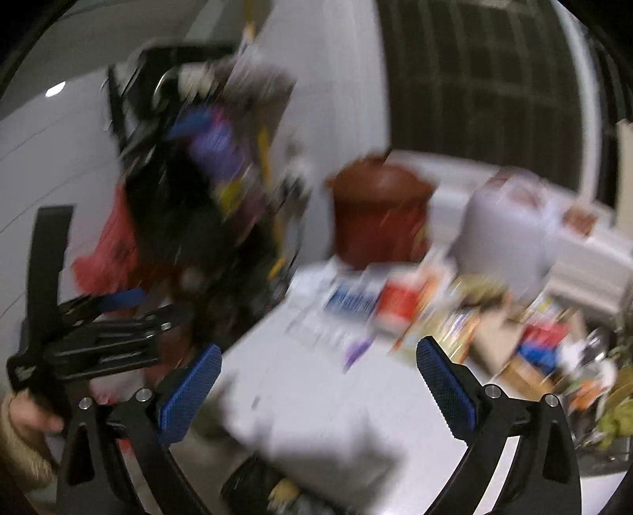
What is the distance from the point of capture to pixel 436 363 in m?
0.09

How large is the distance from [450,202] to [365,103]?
379 mm

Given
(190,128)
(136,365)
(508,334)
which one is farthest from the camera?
(190,128)

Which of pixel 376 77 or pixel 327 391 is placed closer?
pixel 327 391

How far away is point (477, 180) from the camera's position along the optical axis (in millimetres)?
519

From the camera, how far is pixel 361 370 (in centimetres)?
31.7

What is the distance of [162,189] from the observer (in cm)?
45.1

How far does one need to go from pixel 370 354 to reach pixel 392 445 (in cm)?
14.3

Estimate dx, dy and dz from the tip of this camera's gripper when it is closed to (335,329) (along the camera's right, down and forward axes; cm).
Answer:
(2.5, 4.8, 24.3)

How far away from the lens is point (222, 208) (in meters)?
0.50

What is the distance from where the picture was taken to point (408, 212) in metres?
0.39

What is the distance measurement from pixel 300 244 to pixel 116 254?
770 mm

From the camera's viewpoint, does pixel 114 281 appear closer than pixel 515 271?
No

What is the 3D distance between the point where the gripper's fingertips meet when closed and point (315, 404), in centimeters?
19.8

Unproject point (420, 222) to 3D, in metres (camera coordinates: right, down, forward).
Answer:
(0.188, -0.097, 0.413)

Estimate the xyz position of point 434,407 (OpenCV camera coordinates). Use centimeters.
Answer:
(14.7, 16.8, 25.1)

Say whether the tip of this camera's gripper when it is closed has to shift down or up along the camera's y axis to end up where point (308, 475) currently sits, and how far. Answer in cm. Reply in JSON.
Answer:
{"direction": "down", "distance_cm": 18.2}

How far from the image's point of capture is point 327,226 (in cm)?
76.8

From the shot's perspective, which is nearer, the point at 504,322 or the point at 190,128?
the point at 504,322

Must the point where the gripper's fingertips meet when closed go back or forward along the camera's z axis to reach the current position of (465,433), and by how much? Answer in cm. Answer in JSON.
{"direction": "back", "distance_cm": 7.0}

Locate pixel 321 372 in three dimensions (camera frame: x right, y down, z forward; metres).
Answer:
(0.005, 0.137, 0.322)

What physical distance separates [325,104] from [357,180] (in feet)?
1.06

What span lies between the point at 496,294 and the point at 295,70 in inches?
28.97

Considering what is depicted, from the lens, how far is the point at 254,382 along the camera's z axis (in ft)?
1.03

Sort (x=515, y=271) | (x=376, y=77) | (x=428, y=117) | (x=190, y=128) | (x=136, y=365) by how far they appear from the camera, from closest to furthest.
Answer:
(x=136, y=365), (x=515, y=271), (x=190, y=128), (x=376, y=77), (x=428, y=117)

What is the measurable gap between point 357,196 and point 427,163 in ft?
1.18

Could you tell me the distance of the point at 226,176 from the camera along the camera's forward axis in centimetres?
47.0
